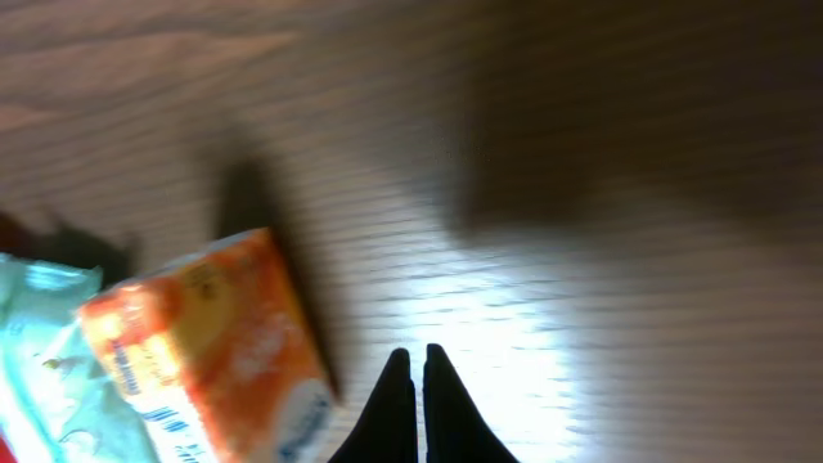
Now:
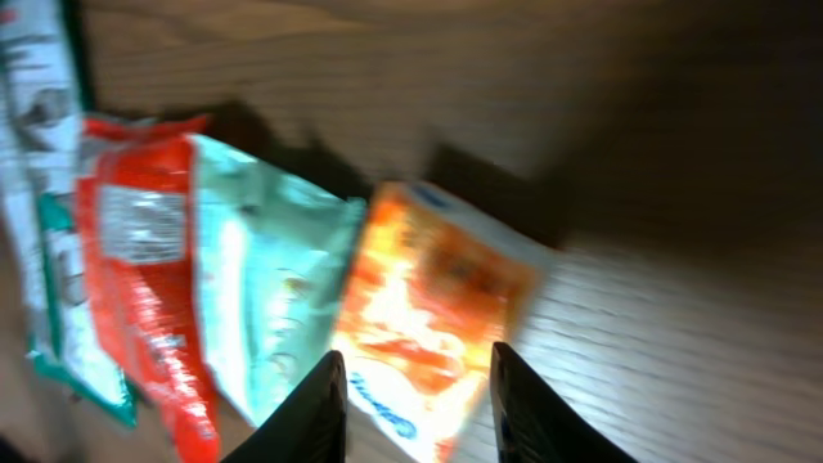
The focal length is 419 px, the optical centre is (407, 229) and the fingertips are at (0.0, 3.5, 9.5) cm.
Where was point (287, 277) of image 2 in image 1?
[44, 360]
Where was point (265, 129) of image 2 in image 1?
[14, 222]
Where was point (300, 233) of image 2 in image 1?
[50, 315]
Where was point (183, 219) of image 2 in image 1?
out of view
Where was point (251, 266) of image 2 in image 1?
[10, 362]
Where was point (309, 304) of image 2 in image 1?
[83, 376]
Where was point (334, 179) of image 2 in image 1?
[91, 253]
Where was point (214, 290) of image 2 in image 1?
out of view
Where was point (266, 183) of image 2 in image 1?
[12, 277]
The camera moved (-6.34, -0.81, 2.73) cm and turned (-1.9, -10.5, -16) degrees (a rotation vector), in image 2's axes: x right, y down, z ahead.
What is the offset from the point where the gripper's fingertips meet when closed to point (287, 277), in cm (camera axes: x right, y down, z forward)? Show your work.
In image 1: (44, 360)
Lens distortion: small
Corrected for the turn = (44, 360) rotated by (1.9, 10.5, 16) degrees = (146, 248)
Shift in x = 146 − 287 = -141 px
Pixels from centre = 146 − 407 = -261 px
Depth = (focal length × move right − pixels from centre × move ahead) / shift = (419 × (-6.34) − (-261) × 2.73) / (-141) = (-2656.46 − (-712.53)) / (-141) = -1943.93 / (-141) = 13.8 cm
Right of the camera = (x − centre x) × depth / focal length = (287 − 407) × 13.8 / 419 = -4.0 cm
Down from the camera = (y − centre y) × depth / focal length = (277 − 229) × 13.8 / 419 = 1.6 cm
Offset = (right, down, depth) − fingertips = (-4.0, 1.6, 13.8) − (0.0, 3.5, 9.5) = (-4.0, -1.9, 4.3) cm
Between the fingers? no
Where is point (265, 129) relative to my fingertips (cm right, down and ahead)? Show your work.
In image 1: (14, 222)
Lens distortion: small
Corrected for the turn = (14, 222) rotated by (1.9, 10.5, 16) degrees = (152, 126)
Shift in x = 152 − 265 = -113 px
Pixels from centre = 152 − 407 = -255 px
Depth = (focal length × move right − pixels from centre × move ahead) / shift = (419 × (-6.34) − (-255) × 2.73) / (-113) = (-2656.46 − (-696.15)) / (-113) = -1960.31 / (-113) = 17.3 cm
Right of the camera = (x − centre x) × depth / focal length = (265 − 407) × 17.3 / 419 = -5.9 cm
Down from the camera = (y − centre y) × depth / focal length = (129 − 229) × 17.3 / 419 = -4.1 cm
Offset = (right, down, depth) − fingertips = (-5.9, -4.1, 17.3) − (0.0, 3.5, 9.5) = (-5.9, -7.6, 7.8) cm
Between the fingers? no
